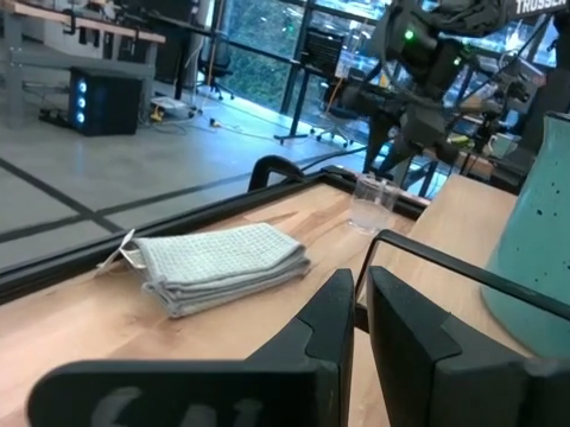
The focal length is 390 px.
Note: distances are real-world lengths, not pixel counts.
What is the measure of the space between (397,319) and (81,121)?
11.847ft

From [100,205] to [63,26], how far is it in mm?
1797

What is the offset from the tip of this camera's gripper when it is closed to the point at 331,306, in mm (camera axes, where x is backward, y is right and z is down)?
(30, -11, -1)

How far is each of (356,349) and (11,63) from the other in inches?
134.86

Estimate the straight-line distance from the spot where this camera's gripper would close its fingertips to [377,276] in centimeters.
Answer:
1.4

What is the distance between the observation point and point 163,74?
14.408ft

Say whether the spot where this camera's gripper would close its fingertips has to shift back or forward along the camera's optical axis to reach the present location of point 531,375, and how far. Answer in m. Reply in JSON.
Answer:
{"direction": "back", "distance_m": 0.075}

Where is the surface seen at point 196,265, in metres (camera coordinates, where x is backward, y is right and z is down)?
(-0.394, -0.087, 0.052)

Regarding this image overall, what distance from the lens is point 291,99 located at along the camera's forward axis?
16.248 feet

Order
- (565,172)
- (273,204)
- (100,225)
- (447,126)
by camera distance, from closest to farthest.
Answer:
1. (565,172)
2. (447,126)
3. (273,204)
4. (100,225)

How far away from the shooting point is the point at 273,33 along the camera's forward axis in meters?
4.748

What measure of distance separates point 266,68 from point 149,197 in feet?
10.055

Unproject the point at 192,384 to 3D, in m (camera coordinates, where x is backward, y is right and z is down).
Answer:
(-0.036, -0.008, 0.016)

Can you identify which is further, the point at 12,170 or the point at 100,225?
the point at 12,170

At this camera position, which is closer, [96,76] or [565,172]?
[565,172]

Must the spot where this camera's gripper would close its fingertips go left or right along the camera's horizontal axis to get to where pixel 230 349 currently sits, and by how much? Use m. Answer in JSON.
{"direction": "left", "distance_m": 0.066}

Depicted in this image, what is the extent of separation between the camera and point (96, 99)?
3174 mm

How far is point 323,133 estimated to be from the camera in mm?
4923

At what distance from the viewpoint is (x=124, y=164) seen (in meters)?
2.938

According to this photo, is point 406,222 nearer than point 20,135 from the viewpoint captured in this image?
Yes

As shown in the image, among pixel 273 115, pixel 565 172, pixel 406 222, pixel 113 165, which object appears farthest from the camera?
pixel 273 115

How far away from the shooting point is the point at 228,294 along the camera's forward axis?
38.0 centimetres

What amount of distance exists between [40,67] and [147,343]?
3.384 metres

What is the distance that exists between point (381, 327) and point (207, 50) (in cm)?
546.5

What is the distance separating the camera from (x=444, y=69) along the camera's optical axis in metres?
0.482

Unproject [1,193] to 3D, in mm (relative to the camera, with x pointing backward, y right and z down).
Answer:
(-2182, -1496, -103)

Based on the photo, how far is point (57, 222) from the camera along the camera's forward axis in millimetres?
2045
